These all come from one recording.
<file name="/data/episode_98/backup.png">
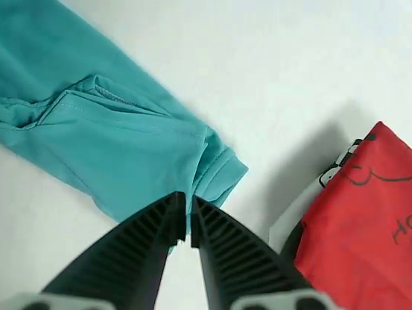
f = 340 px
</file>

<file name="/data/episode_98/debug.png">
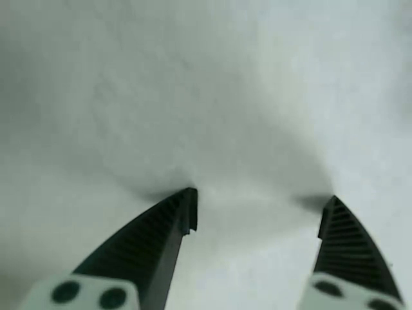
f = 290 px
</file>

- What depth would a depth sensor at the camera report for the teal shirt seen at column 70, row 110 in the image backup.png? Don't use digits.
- two hundred sixty-seven millimetres
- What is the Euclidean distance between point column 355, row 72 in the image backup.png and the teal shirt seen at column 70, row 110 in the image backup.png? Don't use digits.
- two hundred sixty-one millimetres
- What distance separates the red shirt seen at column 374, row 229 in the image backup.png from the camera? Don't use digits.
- two hundred seventy millimetres
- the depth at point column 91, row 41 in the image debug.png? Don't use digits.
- ninety-six millimetres
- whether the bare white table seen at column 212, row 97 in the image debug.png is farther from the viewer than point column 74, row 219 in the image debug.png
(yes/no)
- no
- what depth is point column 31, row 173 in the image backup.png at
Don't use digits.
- two hundred sixty-eight millimetres
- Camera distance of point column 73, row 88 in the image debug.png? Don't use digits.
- one hundred two millimetres
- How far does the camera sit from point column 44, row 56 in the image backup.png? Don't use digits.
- two hundred sixty-seven millimetres
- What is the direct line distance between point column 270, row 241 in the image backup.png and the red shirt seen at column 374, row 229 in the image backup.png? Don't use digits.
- eighty-five millimetres
